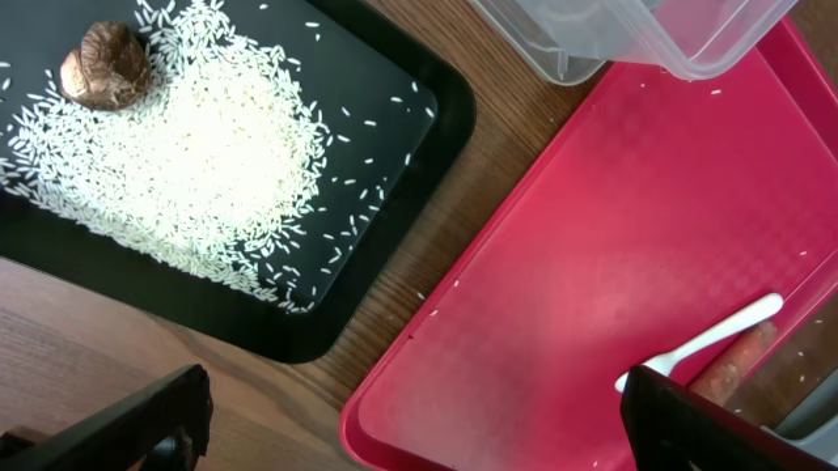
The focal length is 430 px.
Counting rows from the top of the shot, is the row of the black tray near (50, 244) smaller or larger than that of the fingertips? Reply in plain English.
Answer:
The row number is smaller for the black tray near (50, 244).
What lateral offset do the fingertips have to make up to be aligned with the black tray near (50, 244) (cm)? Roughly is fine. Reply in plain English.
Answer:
It comes to 19 cm to the left.
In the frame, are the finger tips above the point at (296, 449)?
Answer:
Yes.
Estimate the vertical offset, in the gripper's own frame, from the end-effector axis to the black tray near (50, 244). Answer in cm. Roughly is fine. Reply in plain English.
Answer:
The gripper's vertical error to the black tray near (50, 244), expressed in its own frame, is 3 cm down.
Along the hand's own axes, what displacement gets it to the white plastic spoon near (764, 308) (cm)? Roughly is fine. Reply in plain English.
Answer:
Shift 29 cm to the right, 14 cm down and 22 cm forward.
